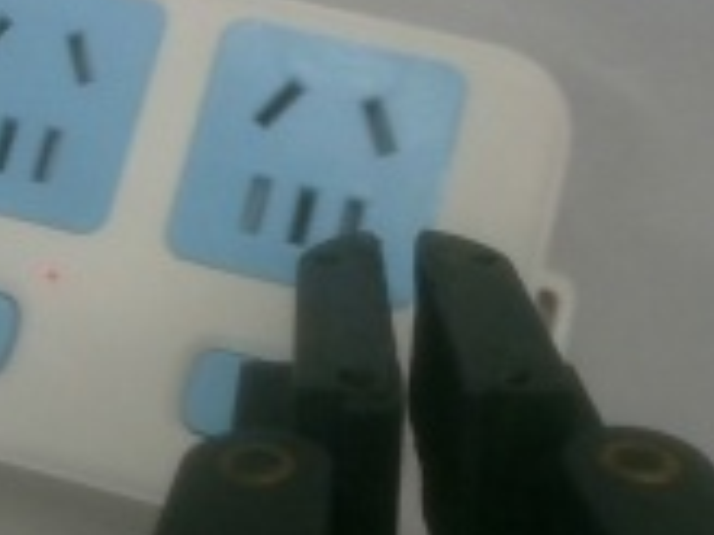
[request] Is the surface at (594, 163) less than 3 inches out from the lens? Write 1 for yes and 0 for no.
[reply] 0
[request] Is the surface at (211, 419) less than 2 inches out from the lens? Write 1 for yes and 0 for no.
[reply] 0
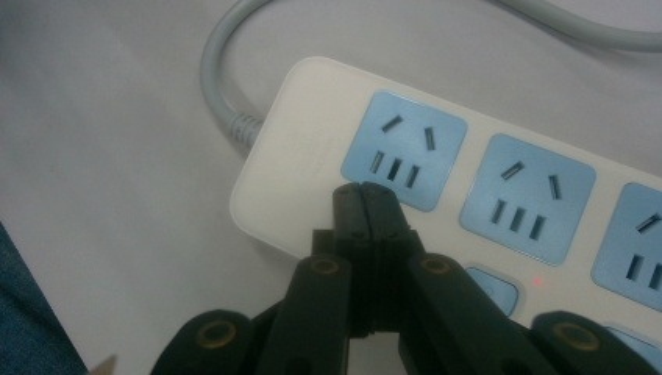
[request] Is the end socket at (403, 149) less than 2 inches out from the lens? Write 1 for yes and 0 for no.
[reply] 0
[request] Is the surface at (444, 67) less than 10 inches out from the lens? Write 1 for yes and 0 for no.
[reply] 1
